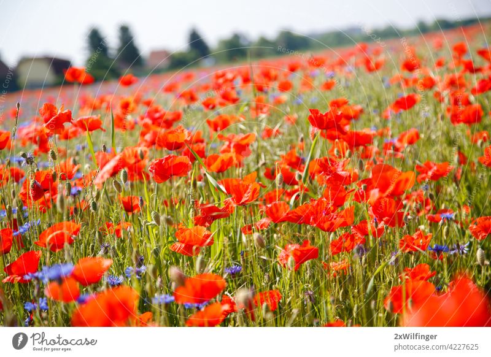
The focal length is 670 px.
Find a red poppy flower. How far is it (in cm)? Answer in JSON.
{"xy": [108, 308], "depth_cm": 61.0}
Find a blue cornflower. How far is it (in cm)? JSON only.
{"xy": [51, 273], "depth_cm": 63.7}
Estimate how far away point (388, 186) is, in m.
0.73
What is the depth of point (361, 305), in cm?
71.7
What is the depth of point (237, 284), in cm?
77.9
